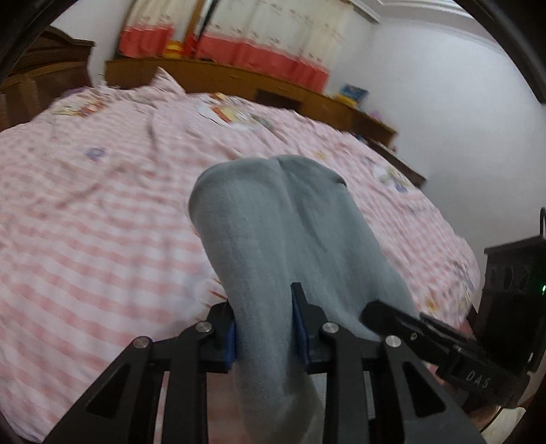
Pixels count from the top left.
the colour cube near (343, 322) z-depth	No colour cube visible.
pixel of the bed	(85, 222)
